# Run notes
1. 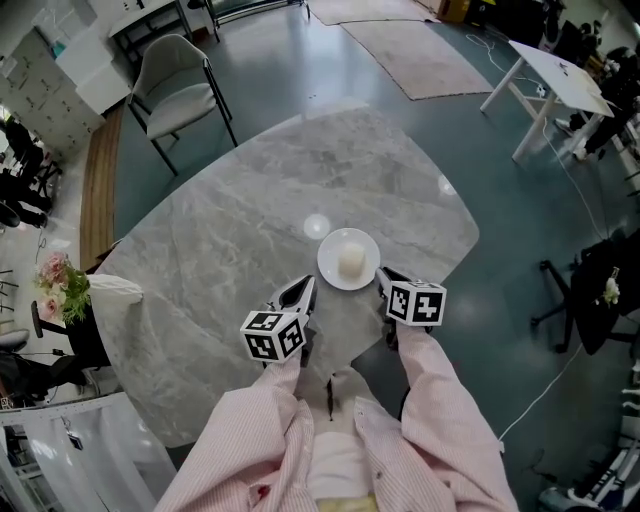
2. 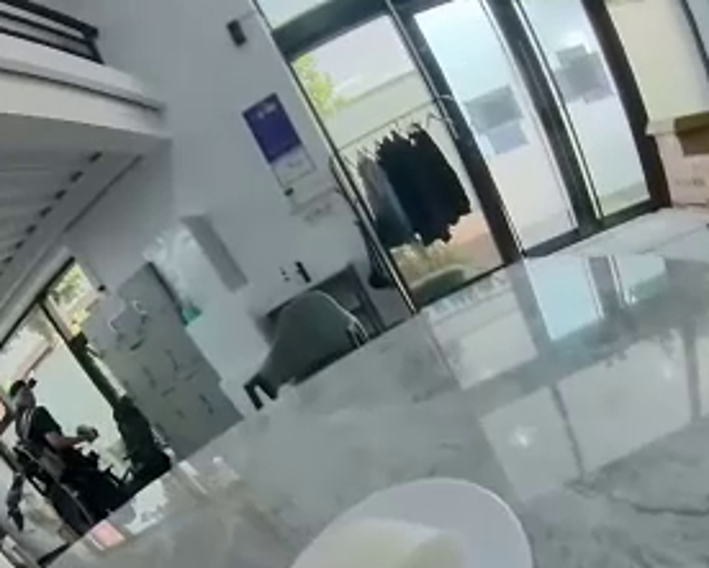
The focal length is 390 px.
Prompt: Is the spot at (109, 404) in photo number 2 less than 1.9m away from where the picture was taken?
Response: no

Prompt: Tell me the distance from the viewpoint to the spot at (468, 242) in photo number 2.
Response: 3.49m

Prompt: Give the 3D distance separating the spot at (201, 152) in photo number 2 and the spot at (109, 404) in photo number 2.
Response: 2.95m

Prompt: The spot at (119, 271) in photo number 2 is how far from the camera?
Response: 3.58m

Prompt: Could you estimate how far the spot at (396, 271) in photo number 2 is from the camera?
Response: 3.37m

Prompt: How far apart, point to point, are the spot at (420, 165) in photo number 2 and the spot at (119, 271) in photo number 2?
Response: 2.75m

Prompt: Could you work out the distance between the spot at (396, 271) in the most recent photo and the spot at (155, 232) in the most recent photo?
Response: 2.10m

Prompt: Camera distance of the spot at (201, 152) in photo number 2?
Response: 3.30m

